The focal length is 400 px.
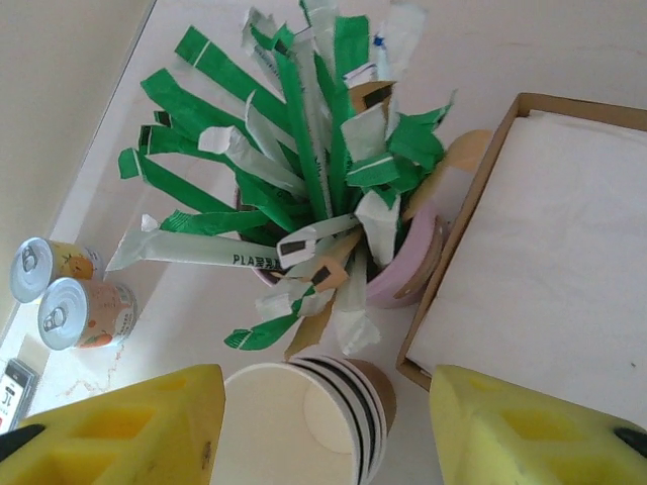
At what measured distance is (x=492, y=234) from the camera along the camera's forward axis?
0.946 feet

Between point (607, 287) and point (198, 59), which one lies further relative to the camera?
point (607, 287)

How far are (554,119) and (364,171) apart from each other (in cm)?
22.9

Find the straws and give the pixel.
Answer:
(292, 192)

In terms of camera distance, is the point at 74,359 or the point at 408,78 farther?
the point at 74,359

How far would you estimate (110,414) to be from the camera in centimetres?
7.1

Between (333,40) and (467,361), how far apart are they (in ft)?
0.745

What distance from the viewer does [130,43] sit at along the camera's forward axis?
581mm

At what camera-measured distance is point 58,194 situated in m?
0.601

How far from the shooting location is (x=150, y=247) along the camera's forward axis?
0.159m

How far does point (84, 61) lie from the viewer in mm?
560

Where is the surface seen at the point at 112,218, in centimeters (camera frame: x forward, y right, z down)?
(49.0, -25.9, -3.0)

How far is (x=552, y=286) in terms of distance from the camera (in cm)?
26.8

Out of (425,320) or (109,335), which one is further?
(109,335)

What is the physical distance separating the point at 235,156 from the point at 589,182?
0.798 feet

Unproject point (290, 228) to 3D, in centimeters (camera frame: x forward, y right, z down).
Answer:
(19.8, -1.5, -0.7)

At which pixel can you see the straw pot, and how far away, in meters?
(409, 269), 0.220 meters

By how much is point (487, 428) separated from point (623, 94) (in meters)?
0.334

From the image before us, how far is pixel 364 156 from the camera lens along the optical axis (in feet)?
0.446
